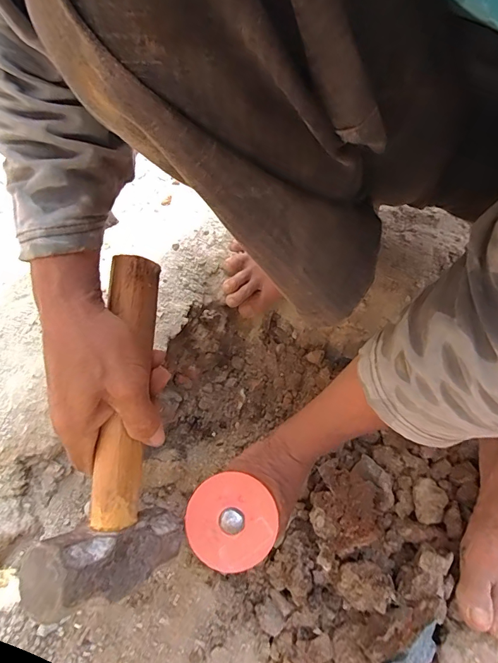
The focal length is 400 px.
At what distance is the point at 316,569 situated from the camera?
1.387 feet

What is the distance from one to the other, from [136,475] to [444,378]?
0.222 metres

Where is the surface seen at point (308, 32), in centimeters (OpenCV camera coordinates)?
(2.2, -11.1, 14.8)

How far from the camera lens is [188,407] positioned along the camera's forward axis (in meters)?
0.508

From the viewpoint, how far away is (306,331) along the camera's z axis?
537mm

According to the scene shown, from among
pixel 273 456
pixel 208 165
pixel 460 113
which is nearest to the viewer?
pixel 208 165

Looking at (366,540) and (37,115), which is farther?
(366,540)

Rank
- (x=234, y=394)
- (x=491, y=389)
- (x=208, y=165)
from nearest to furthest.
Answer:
(x=208, y=165)
(x=491, y=389)
(x=234, y=394)

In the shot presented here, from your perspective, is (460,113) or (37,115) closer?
(37,115)

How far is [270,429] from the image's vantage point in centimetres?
52.0

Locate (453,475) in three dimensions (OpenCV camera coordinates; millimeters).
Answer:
(234, 165, 460)

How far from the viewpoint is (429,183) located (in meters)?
0.344

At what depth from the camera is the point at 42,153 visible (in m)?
0.247

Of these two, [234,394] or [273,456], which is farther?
[234,394]

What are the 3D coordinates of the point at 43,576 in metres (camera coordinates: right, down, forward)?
(-0.123, 0.146, 0.240)

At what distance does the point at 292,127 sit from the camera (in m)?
0.192

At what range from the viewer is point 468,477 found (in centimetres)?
44.3

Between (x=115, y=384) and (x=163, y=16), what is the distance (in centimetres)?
19.4

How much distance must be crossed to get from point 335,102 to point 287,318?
374mm

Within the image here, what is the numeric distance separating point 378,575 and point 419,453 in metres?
0.145

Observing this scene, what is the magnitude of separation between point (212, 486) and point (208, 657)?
0.644 ft

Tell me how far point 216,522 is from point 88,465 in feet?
0.408

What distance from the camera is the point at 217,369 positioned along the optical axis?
545 mm
